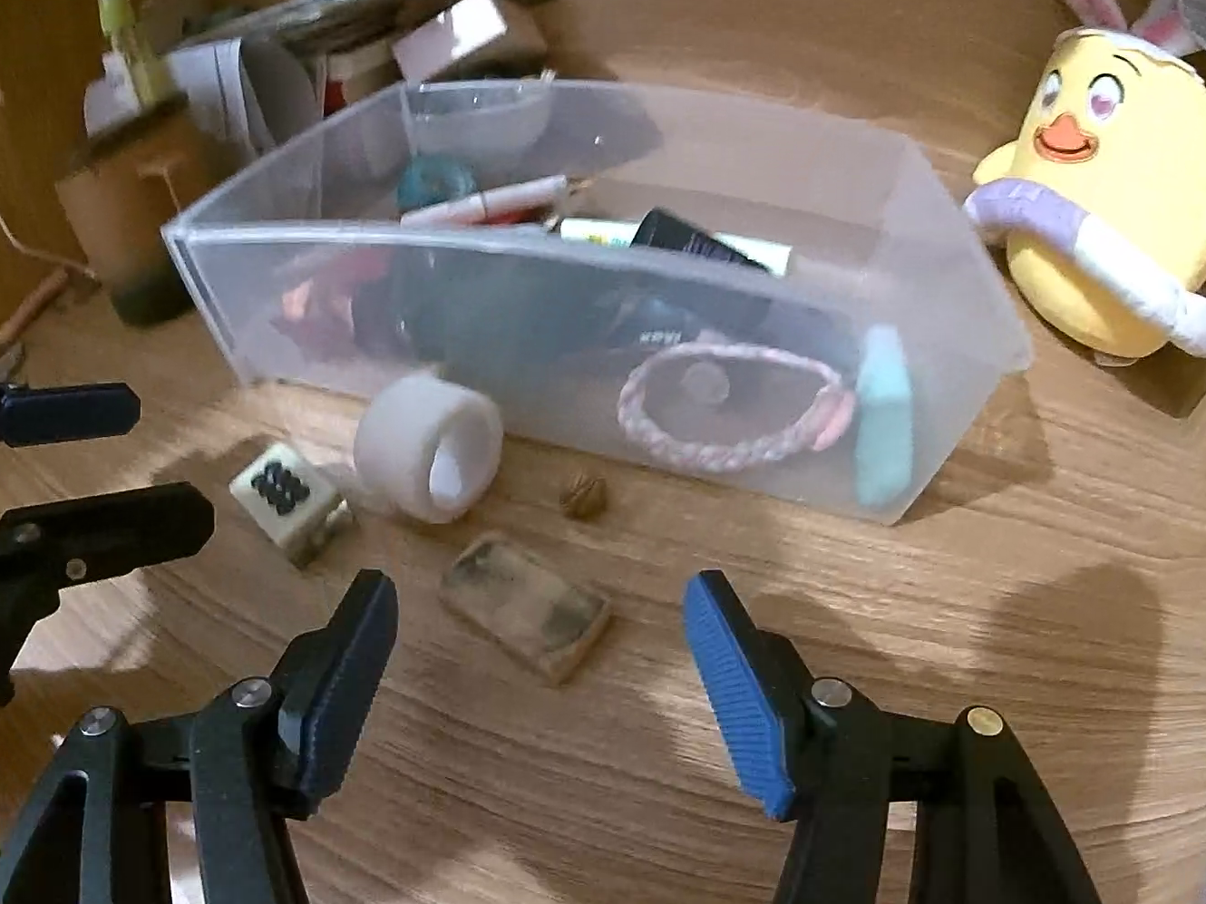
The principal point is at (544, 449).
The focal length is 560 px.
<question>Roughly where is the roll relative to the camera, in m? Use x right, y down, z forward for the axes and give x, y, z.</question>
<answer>-0.027, -0.001, 0.137</answer>
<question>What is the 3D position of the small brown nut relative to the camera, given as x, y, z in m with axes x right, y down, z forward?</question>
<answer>0.013, 0.014, 0.158</answer>
